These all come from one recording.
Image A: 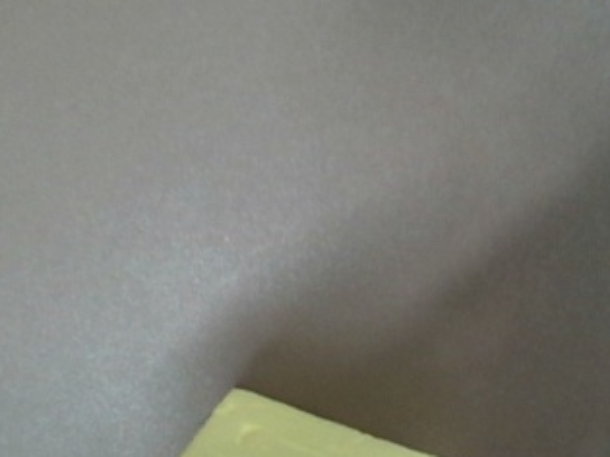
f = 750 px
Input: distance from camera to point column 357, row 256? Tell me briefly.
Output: Roughly 0.177m.
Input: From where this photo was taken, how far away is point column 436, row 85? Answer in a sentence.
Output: I'd say 0.169m.
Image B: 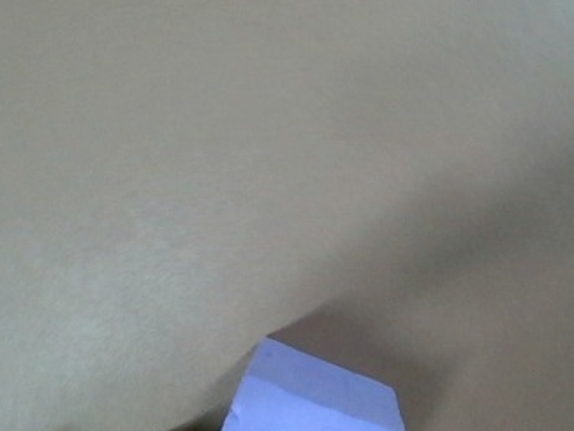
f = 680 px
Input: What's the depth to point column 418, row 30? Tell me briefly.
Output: About 0.277m.
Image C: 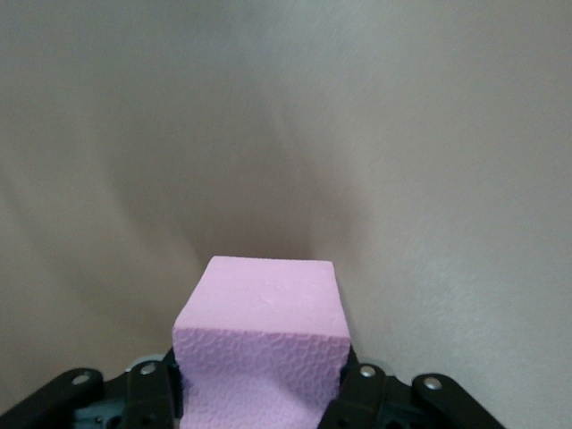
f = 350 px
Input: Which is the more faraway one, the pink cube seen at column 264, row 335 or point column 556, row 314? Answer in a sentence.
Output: Point column 556, row 314, it's more distant.
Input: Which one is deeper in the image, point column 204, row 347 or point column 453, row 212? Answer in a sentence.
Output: Point column 453, row 212 is more distant.
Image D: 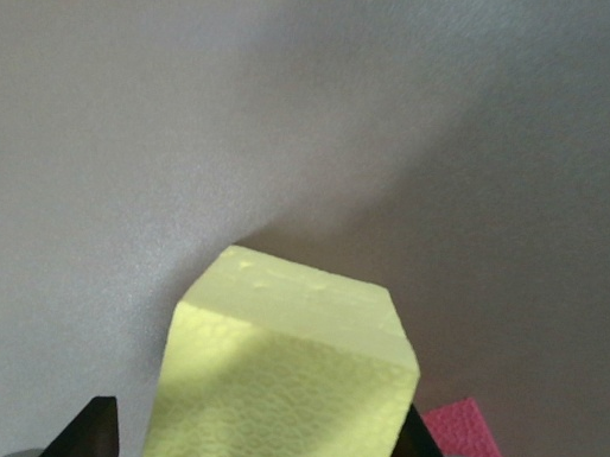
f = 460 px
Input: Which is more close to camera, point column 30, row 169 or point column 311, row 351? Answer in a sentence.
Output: That's point column 311, row 351.
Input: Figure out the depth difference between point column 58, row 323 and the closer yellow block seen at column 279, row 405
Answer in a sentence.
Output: I'd say 0.067m.
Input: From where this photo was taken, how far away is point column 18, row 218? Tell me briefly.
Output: Depth: 0.170m.
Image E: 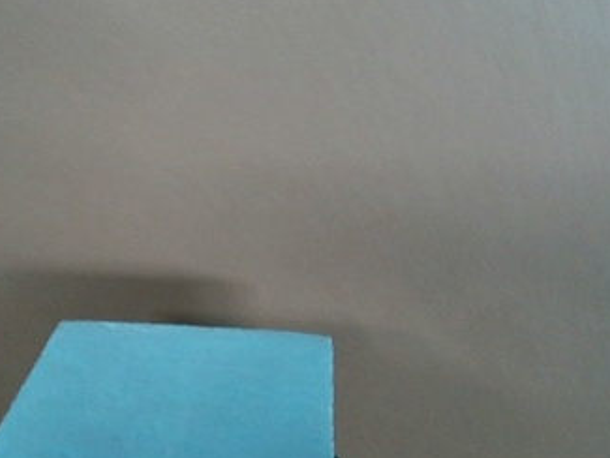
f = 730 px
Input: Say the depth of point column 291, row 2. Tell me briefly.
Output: Around 0.177m.
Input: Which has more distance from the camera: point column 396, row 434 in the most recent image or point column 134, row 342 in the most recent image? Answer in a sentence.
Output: Point column 396, row 434 in the most recent image is more distant.
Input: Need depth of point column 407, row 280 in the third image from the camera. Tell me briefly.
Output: 0.197m.
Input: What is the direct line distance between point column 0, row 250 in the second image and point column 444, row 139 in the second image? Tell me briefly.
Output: ~0.188m
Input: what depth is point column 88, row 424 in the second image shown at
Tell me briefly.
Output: Close to 0.297m.
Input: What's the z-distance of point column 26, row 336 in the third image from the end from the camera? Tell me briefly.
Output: Somewhere near 0.246m.
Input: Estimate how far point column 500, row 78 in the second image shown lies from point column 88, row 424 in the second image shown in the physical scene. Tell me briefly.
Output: Close to 0.226m.
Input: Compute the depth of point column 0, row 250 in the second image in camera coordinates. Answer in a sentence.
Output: I'd estimate 0.297m.
